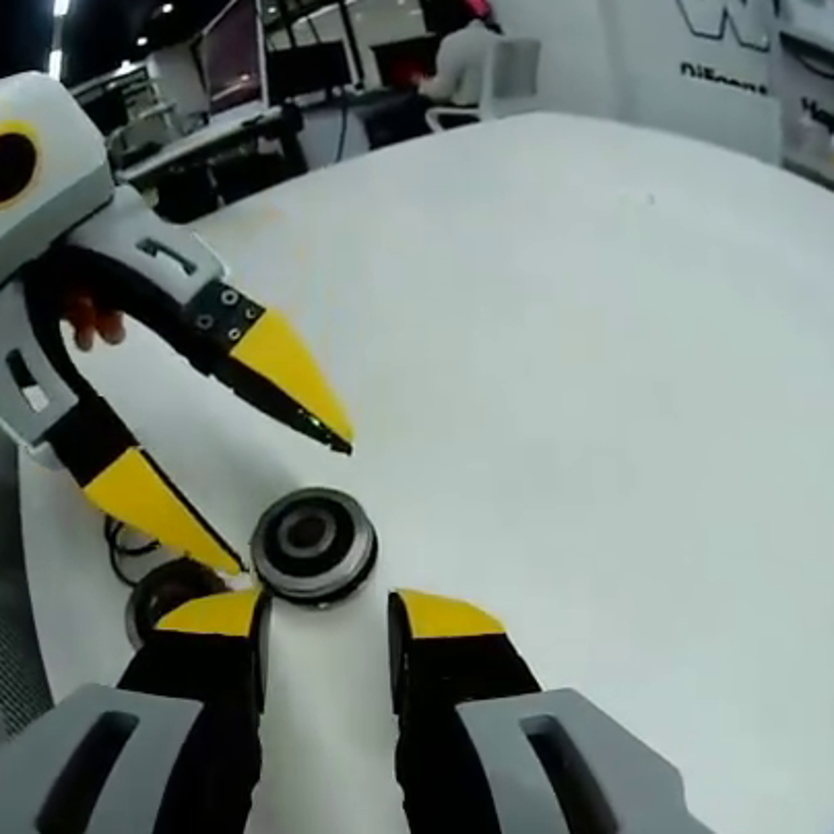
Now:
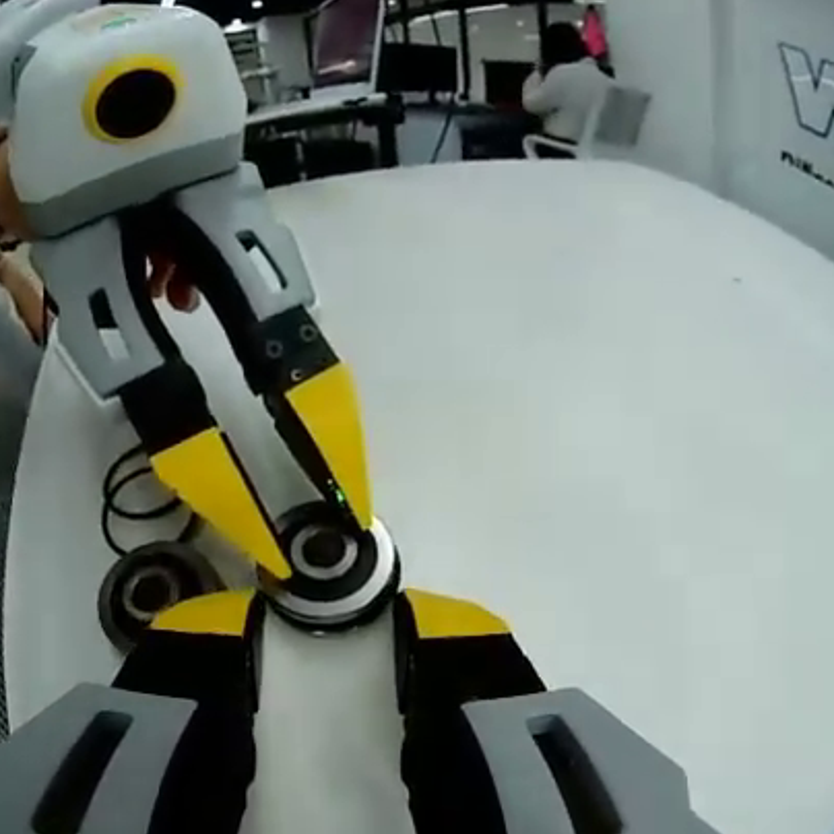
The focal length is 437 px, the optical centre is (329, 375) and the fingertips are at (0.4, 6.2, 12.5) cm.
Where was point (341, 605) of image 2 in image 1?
[332, 574]
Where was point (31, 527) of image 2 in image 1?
[49, 586]
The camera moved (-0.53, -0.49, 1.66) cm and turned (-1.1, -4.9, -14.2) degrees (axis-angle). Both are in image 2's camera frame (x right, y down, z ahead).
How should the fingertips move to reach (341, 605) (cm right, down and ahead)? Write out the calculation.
Match in image 1: (332, 574)
Lens distortion: too large to triangulate
Estimated depth ≈ 11.0 cm
Right of the camera ≈ 0.3 cm
Down from the camera ≈ 6.4 cm
From the fingertips = (right, down, depth) - fingertips = (0.3, 6.4, 11.0) - (0.4, 6.2, 12.5) = (-0.1, 0.2, -1.5) cm
Would closing now pinch that exact spot? yes
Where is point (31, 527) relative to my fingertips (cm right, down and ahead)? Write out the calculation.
Match in image 1: (49, 586)
Lens distortion: too large to triangulate
Estimated depth ≈ 15.2 cm
Right of the camera ≈ -13.2 cm
Down from the camera ≈ 6.7 cm
From the fingertips = (right, down, depth) - fingertips = (-13.2, 6.7, 15.2) - (0.4, 6.2, 12.5) = (-13.6, 0.5, 2.7) cm
Would closing now pinch that exact spot? no
